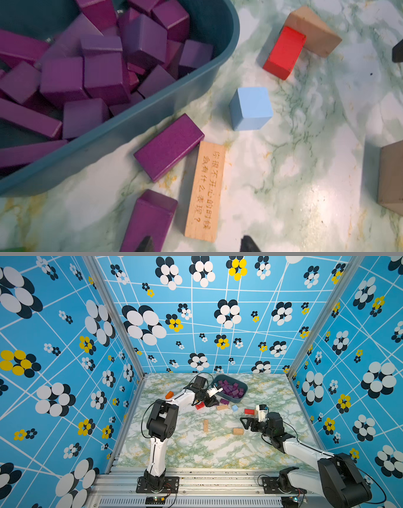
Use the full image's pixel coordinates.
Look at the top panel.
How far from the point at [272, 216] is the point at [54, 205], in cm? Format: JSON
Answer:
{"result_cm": 18.9}
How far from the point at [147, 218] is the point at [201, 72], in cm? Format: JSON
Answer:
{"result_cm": 11.3}
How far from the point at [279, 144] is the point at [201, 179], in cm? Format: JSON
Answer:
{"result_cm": 9.3}
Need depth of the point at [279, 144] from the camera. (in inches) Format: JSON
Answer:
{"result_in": 8.2}
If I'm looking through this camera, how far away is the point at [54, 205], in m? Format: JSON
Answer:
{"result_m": 0.157}
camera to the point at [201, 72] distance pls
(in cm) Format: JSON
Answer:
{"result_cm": 14.8}
